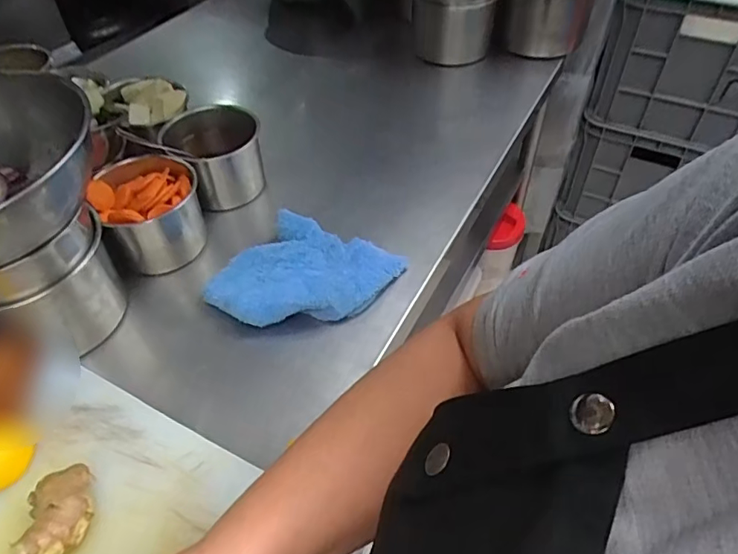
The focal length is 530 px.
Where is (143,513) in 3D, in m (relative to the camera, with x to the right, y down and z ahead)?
(-0.169, 0.177, 0.401)

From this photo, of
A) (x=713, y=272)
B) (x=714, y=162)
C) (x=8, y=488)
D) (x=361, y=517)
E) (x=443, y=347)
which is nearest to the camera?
(x=713, y=272)

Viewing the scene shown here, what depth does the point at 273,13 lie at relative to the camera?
2.851 ft

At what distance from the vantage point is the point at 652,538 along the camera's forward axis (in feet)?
0.508

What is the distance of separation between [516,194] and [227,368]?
1033 millimetres

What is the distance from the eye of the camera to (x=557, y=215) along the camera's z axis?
1.448 m

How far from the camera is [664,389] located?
16.8 cm

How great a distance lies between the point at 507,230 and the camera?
132.2 centimetres

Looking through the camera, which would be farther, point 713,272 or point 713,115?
point 713,115

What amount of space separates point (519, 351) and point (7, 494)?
399 mm

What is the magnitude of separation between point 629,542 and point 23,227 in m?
0.441

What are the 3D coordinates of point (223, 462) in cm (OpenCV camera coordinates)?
(-11.7, 15.0, 43.0)

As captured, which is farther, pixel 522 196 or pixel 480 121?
pixel 522 196

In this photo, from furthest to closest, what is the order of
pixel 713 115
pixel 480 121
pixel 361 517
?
1. pixel 713 115
2. pixel 480 121
3. pixel 361 517

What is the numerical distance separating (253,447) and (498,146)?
0.670 m

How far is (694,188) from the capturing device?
206 mm

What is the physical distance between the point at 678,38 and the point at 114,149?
1142 mm

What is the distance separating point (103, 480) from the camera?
417 mm

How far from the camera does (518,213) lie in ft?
4.249

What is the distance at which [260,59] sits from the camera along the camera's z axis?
1.100 metres

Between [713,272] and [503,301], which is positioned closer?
[713,272]

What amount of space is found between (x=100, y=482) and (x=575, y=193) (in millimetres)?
1339

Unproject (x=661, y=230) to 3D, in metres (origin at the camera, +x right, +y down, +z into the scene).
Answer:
(0.115, -0.018, 0.209)
